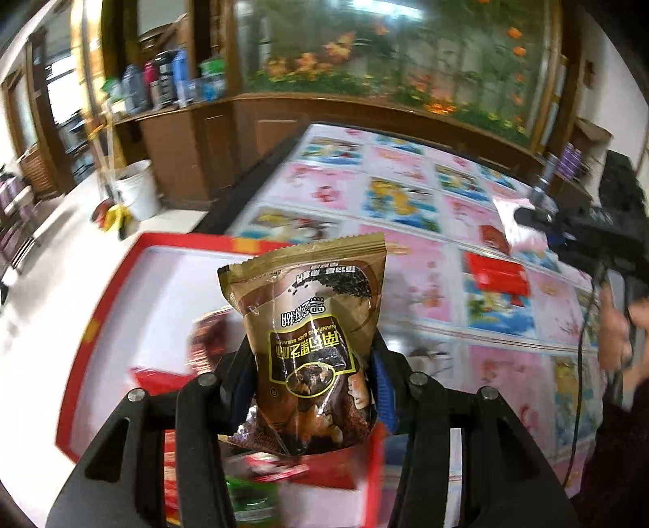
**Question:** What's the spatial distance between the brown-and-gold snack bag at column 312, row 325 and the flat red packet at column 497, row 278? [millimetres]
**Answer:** Straight line: 287 mm.

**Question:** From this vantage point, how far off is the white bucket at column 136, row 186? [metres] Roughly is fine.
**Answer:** Close to 1.33 m.

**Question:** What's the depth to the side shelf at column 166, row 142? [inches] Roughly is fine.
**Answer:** Roughly 47 in.

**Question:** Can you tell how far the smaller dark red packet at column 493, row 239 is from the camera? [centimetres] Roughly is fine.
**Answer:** About 33 cm.

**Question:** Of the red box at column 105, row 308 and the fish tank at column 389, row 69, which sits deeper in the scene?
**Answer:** That would be the fish tank.

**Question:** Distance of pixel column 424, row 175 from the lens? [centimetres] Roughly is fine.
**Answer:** The camera is 45 cm from pixel column 424, row 175.

